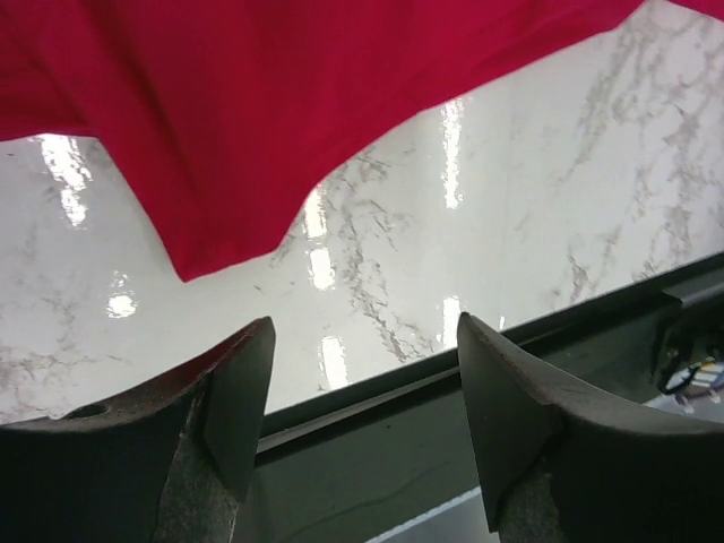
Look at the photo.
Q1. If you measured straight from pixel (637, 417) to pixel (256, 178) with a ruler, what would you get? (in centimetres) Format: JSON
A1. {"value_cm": 15}

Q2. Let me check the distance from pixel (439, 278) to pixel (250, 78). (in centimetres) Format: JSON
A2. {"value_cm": 15}

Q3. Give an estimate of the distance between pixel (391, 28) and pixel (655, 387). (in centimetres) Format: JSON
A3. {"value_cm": 42}

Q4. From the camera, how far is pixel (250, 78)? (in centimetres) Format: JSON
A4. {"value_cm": 16}

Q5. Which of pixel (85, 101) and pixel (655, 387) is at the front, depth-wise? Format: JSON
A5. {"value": "pixel (85, 101)"}

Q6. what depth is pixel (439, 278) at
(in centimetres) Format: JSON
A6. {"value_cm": 26}

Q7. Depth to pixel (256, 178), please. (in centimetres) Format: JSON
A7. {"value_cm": 18}

